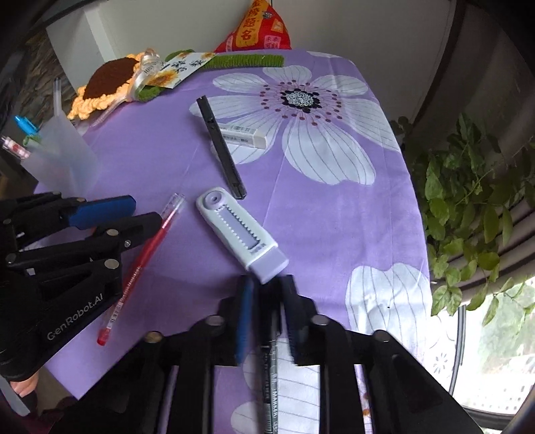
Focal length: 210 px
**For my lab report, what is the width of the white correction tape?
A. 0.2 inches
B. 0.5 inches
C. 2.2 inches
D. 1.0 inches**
D

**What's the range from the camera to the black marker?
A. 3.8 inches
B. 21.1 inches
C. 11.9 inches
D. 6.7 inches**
A

